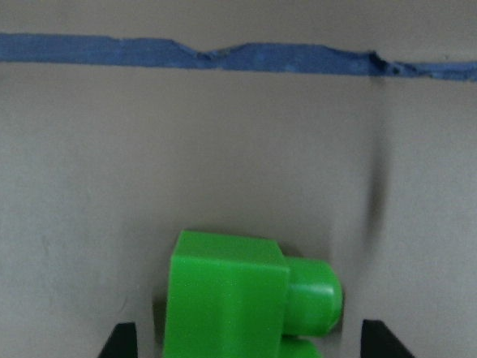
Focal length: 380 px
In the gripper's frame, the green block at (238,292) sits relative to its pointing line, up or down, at 1.2 inches up.
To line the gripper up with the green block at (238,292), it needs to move 0.2 inches to the left.
